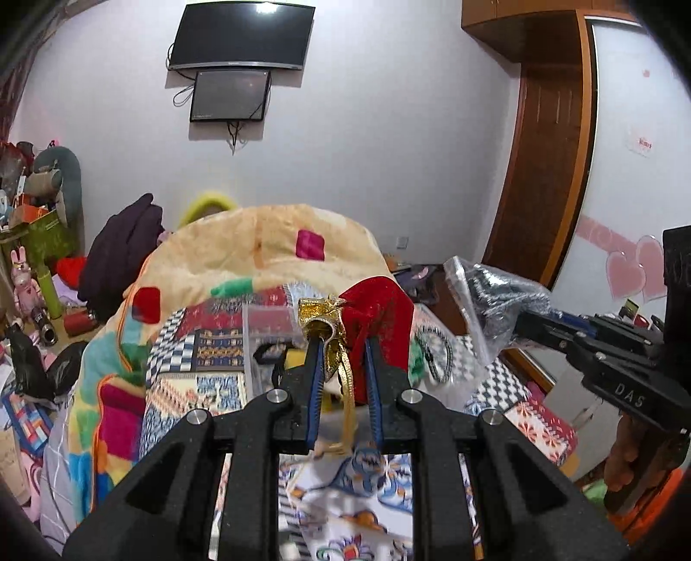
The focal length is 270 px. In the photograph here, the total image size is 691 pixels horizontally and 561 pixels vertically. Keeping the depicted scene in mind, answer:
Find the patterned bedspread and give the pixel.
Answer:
(345,513)

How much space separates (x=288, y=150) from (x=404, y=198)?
0.833m

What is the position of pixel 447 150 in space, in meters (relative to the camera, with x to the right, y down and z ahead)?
(0.724, -0.915, 1.640)

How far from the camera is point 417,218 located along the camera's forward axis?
184.5cm

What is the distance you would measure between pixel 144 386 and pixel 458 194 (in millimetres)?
2139

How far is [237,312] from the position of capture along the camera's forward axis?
0.402 meters

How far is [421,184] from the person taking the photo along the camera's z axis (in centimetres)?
171.3

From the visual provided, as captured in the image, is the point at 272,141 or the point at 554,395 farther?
the point at 272,141

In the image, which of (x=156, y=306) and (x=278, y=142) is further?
(x=278, y=142)

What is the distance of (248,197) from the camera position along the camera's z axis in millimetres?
1382

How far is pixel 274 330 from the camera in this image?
0.315 metres

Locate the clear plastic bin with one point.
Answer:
(263,340)

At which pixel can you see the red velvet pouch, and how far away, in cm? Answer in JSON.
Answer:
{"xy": [380, 311], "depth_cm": 13.1}

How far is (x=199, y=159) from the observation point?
3.838ft

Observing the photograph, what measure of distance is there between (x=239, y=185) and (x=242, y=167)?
0.102 m

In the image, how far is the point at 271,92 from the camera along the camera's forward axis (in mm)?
1124

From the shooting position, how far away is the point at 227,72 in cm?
92.7

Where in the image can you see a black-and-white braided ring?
[436, 353]

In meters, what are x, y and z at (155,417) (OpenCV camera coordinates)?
(-0.200, 0.146, 0.196)

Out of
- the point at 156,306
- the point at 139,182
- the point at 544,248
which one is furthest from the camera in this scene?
the point at 544,248

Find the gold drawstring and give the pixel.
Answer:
(347, 388)

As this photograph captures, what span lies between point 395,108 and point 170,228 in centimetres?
154.0
